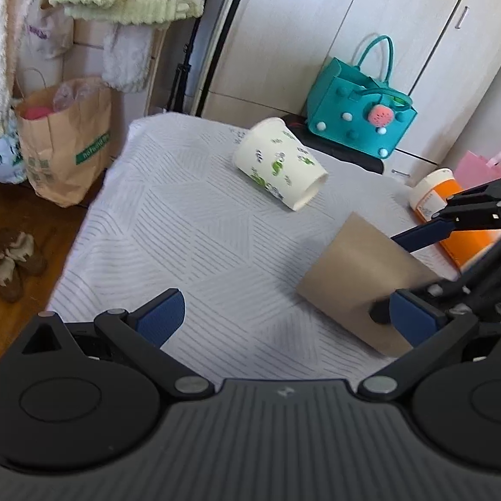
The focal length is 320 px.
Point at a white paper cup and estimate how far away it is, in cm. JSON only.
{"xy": [271, 156], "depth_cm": 30.2}
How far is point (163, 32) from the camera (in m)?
0.88
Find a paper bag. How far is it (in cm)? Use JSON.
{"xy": [65, 153], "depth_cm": 72.9}
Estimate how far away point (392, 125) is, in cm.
88.9
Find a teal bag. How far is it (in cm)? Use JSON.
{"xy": [355, 111], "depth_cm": 84.8}
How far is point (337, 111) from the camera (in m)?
0.85
